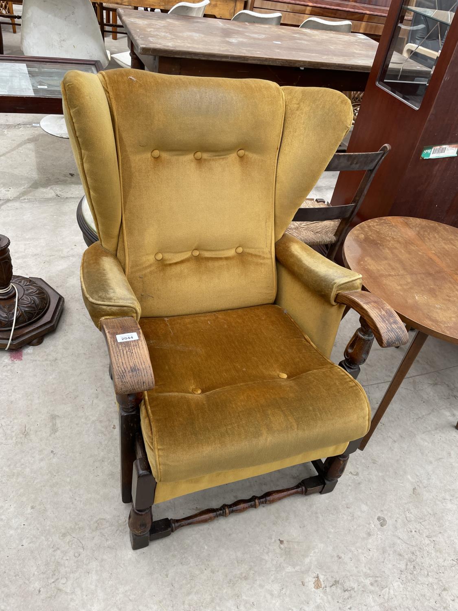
(1) Give the 3D distance separating the upholstered chair back seen at [196, 177] and the dark wood dining table seen at [252, 50]. No need to be exact.
Solution: 1.4 m.
(2) Tell me the distance from the camera to the dark wood dining table seen at [252, 50]. No need to be exact.
Solution: 2.7 m.
(3) What is the distance between the spot at [136, 222] and the velvet seat cushion seen at [242, 393], measured point to point? No need to be exact.
Solution: 0.5 m.
(4) Is the spot at [391, 460] more remote from the camera than the spot at [367, 110]? (Y/N)
Solution: N.
(5) Depth of the upholstered chair back seen at [196, 177] from the viewer? No need to be exact.
Solution: 1.5 m.
